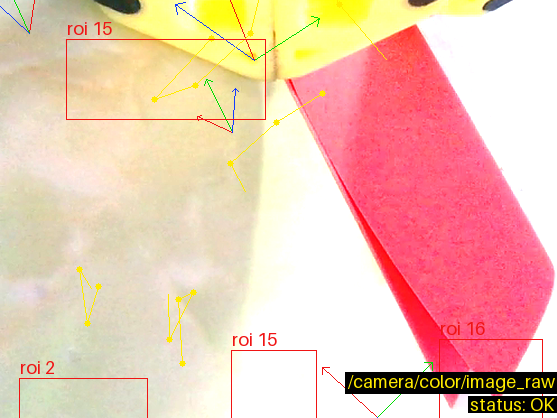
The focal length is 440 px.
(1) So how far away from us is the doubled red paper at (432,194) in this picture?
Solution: 12.4 centimetres
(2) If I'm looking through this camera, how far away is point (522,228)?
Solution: 15.4 centimetres
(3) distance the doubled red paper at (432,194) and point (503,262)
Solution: 3.6 centimetres
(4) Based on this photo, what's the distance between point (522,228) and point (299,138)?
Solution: 10.3 centimetres
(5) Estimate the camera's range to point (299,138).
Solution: 9.7 centimetres
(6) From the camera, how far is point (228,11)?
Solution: 7.4 centimetres
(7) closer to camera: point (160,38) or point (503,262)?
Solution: point (160,38)
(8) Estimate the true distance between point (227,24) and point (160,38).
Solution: 1.1 centimetres
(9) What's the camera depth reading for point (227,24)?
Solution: 7.3 centimetres
